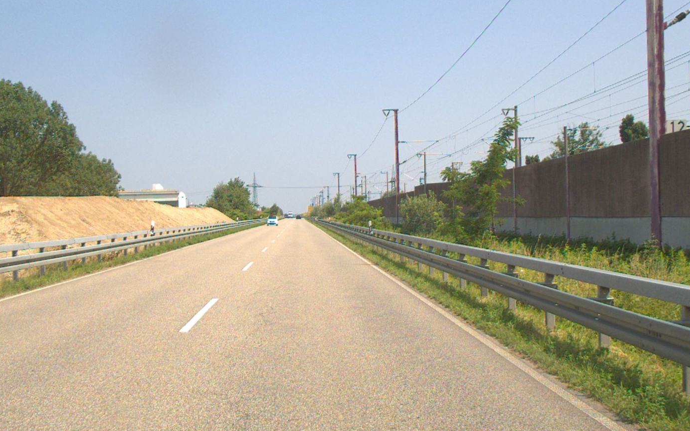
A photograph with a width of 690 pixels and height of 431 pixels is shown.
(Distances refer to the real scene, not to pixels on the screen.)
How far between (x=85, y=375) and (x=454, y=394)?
3.52 m

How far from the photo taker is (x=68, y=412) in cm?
610

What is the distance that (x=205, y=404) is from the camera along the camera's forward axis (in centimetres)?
653

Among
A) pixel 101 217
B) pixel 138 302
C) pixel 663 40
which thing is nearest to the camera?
pixel 138 302

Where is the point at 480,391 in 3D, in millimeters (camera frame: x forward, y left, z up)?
(7160, -1198, -1486)

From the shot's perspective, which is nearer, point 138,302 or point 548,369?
point 548,369

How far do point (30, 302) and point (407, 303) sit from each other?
266 inches

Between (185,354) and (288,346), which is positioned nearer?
(185,354)

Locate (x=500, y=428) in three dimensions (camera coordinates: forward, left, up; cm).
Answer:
(604, -116, -152)

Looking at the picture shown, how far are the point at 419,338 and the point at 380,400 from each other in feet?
11.6

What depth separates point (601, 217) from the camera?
2751cm

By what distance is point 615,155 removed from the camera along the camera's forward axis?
26.3 meters

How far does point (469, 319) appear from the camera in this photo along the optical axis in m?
12.0

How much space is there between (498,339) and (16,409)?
599 centimetres

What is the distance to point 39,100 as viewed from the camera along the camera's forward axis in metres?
61.1

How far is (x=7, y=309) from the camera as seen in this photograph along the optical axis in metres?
13.1

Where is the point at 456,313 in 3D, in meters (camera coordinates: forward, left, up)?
(12.79, -1.77, -1.48)

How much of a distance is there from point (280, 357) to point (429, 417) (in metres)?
2.92

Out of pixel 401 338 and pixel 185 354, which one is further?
pixel 401 338

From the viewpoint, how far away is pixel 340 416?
245 inches

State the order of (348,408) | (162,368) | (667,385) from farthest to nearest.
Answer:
(162,368) > (667,385) > (348,408)

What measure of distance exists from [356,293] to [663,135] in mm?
11635

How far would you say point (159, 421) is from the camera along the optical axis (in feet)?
19.7
